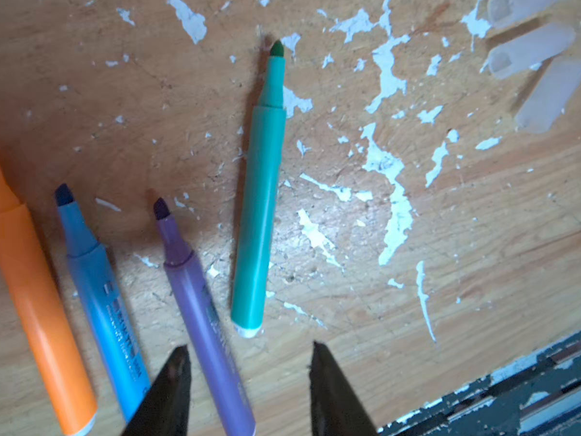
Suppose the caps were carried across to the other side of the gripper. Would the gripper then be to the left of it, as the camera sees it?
no

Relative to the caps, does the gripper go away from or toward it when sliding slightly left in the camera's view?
away from

